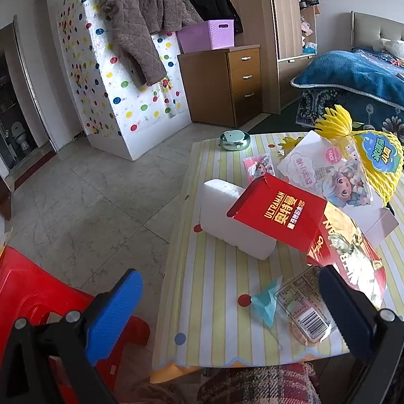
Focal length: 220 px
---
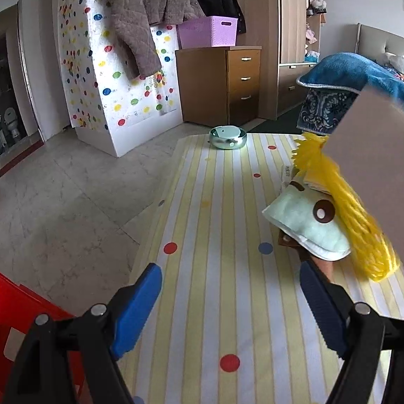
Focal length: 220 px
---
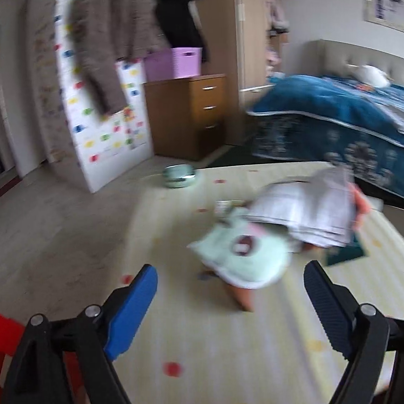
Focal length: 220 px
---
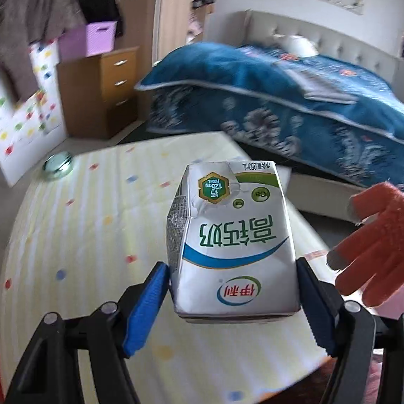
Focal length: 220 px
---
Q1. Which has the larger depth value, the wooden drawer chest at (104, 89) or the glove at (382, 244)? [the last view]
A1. wooden drawer chest

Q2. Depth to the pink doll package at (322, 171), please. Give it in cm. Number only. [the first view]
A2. 23.7

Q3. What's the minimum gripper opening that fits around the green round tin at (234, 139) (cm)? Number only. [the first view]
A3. 6.6

